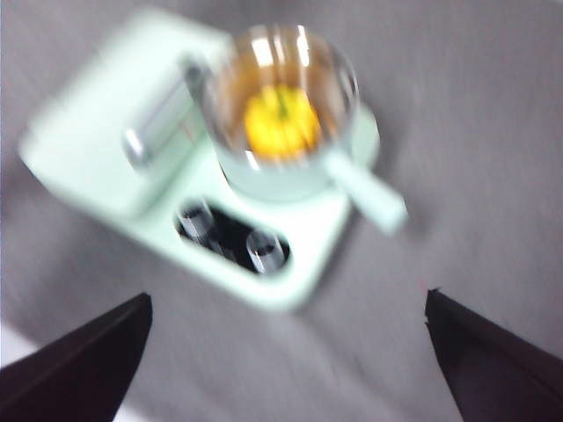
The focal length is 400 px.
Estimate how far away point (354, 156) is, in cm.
45.8
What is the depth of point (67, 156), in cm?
44.0
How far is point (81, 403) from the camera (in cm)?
8.8
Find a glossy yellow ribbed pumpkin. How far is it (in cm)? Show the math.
Position in the image: (282, 127)
Edges: (244, 121), (318, 121)
Size in pixels = 318 − 244 = 74 px
Actual size ≈ 7.9 cm
Distance from the camera = focal length × actual size ÷ size in pixels = 400 × 7.9 ÷ 74 = 42.7 cm
